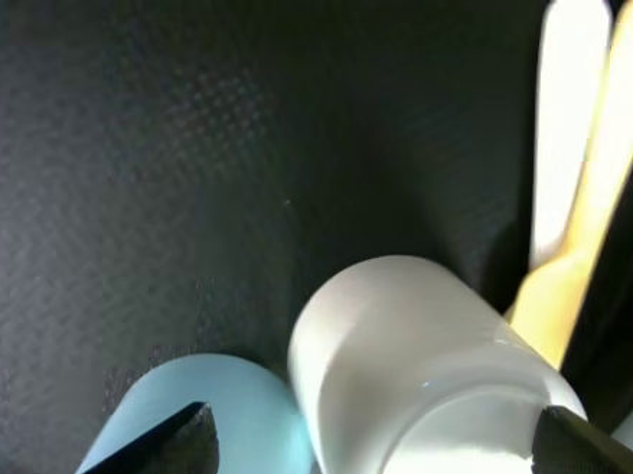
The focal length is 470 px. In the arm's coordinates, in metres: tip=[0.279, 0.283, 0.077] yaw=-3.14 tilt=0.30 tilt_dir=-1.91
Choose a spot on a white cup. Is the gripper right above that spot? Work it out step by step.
White cup: at (421, 389)
Going straight down, the gripper lands at: (374, 428)
Error right in the image ≈ 0.009 m
Error up in the image ≈ 0.009 m
Image right, in the arm's axes = (cos(yaw), sin(yaw)) = (cos(-3.14), sin(-3.14)) = (-1.000, -0.002)
Image up, in the arm's axes = (-sin(yaw), cos(yaw)) = (0.002, -1.000)
Move = error right × image right + error up × image up = 0.009 × (-1.000, -0.002) + 0.009 × (0.002, -1.000) = (-0.009, -0.009) m
Goal = tip + move = (0.279, 0.283) + (-0.009, -0.009) = (0.270, 0.274) m
Length of the move = √((-0.009)² + (-0.009)²) = 0.013 m
Lined up (within 0.02 m)? 0.013 < 0.02, so yes
